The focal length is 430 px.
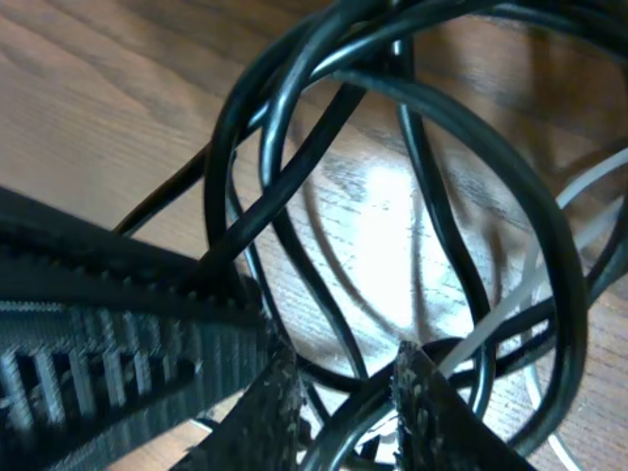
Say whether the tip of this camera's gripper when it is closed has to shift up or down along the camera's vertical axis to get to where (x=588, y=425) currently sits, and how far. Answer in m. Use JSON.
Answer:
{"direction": "down", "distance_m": 0.030}

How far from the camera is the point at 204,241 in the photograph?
0.193 meters

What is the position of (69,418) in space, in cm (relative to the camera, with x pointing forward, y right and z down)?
(7.6, -4.2, 3.2)

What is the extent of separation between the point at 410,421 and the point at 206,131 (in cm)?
13.1

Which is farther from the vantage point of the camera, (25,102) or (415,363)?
(25,102)

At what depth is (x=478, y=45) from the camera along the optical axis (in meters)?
0.108

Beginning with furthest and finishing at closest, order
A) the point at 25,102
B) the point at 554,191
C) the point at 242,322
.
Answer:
the point at 25,102
the point at 554,191
the point at 242,322

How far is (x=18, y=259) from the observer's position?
0.072 meters

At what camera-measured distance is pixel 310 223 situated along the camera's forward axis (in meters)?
0.159

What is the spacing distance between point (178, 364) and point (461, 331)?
3.95 inches

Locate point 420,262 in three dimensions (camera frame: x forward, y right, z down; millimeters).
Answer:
(143, 36, 9)

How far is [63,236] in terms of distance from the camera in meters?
0.082

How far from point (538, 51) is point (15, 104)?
0.237 metres

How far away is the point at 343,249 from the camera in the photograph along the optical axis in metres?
0.156

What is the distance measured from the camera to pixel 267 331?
89 mm

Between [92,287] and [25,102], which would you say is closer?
[92,287]

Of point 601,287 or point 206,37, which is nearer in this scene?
point 601,287

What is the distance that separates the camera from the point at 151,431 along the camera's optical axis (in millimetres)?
83

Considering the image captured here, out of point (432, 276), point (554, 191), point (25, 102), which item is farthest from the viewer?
point (25, 102)

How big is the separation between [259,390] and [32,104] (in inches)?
8.22

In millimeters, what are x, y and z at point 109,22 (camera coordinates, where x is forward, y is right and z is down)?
(166, -79, -82)

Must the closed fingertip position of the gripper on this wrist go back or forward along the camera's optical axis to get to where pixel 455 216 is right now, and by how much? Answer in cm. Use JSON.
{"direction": "forward", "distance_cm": 3.5}

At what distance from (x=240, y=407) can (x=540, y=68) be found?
0.340 feet

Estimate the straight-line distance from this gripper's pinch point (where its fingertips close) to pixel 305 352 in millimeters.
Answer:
98

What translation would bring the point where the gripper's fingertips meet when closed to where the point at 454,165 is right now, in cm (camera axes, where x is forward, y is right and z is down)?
(2.9, 3.7, -5.5)

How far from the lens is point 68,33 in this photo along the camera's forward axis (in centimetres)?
17.9
